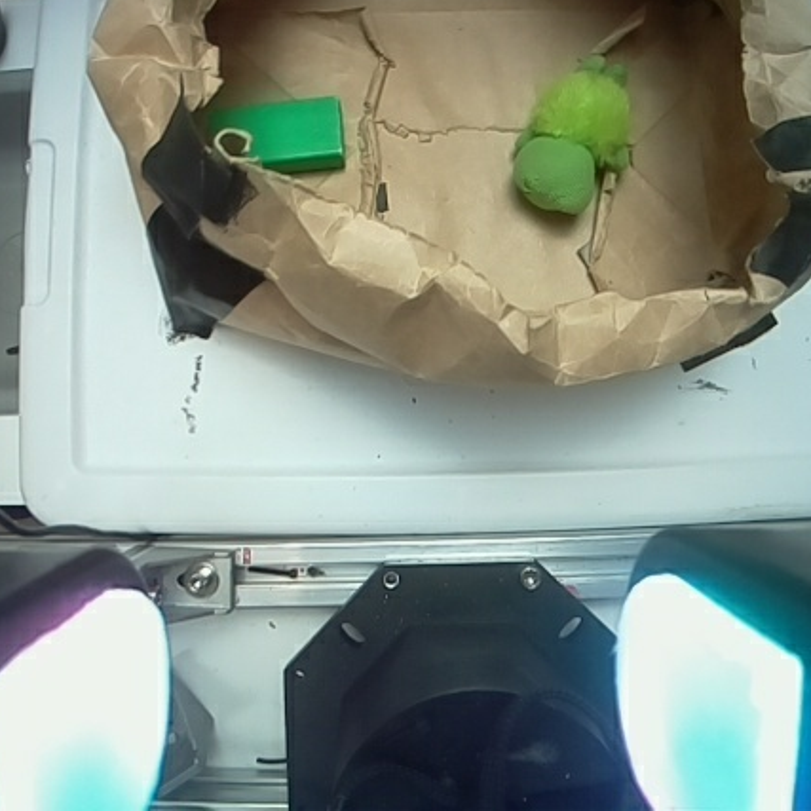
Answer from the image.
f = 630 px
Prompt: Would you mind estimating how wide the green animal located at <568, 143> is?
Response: 63 mm

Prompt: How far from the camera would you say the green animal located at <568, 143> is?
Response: 266 mm

